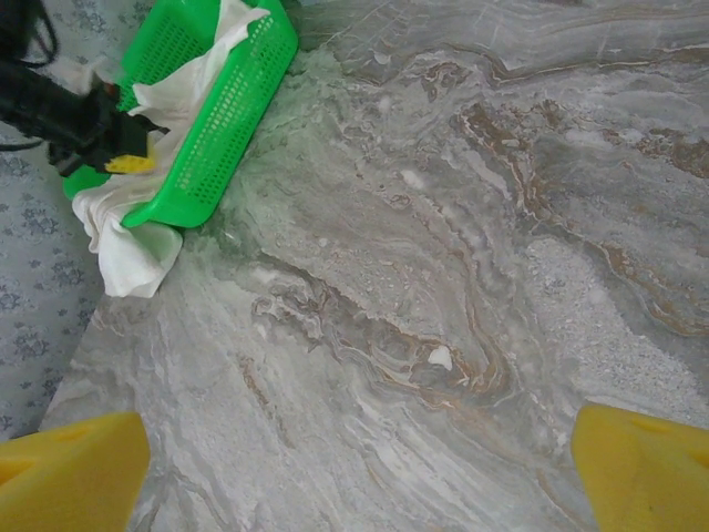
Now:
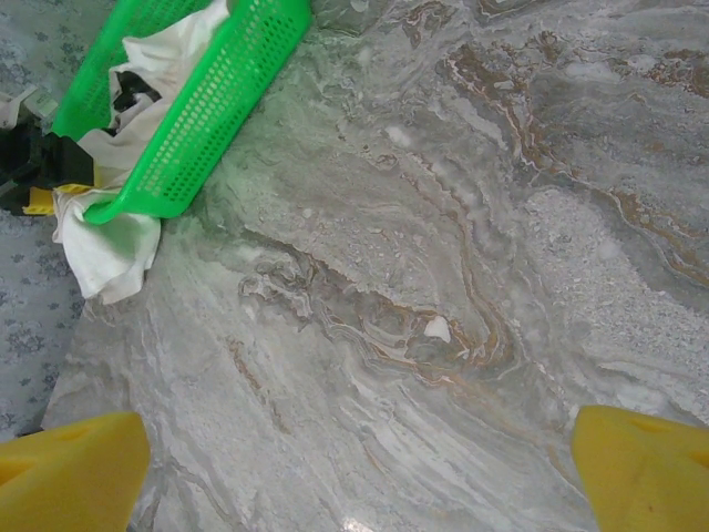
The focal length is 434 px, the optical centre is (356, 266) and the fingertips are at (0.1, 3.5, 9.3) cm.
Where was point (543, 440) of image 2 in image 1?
[533, 464]
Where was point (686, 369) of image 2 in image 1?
[661, 405]
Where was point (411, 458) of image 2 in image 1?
[410, 476]
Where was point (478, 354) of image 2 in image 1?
[477, 382]
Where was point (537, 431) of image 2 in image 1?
[528, 455]
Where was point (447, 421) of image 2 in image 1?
[445, 443]
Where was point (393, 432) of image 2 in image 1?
[395, 451]
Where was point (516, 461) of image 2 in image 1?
[508, 483]
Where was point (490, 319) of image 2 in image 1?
[489, 351]
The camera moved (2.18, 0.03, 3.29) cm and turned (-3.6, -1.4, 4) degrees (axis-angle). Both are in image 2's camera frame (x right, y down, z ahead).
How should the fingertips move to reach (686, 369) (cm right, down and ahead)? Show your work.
In image 1: (661, 405)
Lens distortion: small, but the parallax is too slight for a reliable depth
Depth by eye ≈ 24.3 cm
Right of the camera ≈ 18.7 cm
Down from the camera ≈ 5.9 cm
From the fingertips = (right, down, depth) − fingertips = (18.7, 5.9, 24.3) − (0.1, 3.5, 9.3) = (18.6, 2.4, 15.0) cm
Between the fingers? no
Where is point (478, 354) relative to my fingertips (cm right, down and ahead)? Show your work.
In image 1: (477, 382)
Lens distortion: small
Corrected for the turn = (477, 382) rotated by (3.6, 1.4, -4) degrees = (494, 345)
Shift in x = 494 − 478 = 16 px
Pixels from centre = 494 − 356 = 138 px
Depth = (focal length × move right − pixels from centre × move ahead) / shift = (434 × 2.18 − 138 × 3.29) / 16 = (946.12 − 454.02) / 16 = 492.1 / 16 = 30.8 cm
Right of the camera = (x − centre x) × depth / focal length = (478 − 356) × 30.8 / 434 = 8.7 cm
Down from the camera = (y − centre y) × depth / focal length = (354 − 266) × 30.8 / 434 = 6.2 cm
From the fingertips = (right, down, depth) − fingertips = (8.7, 6.2, 30.8) − (0.1, 3.5, 9.3) = (8.6, 2.7, 21.5) cm
Between the fingers? no
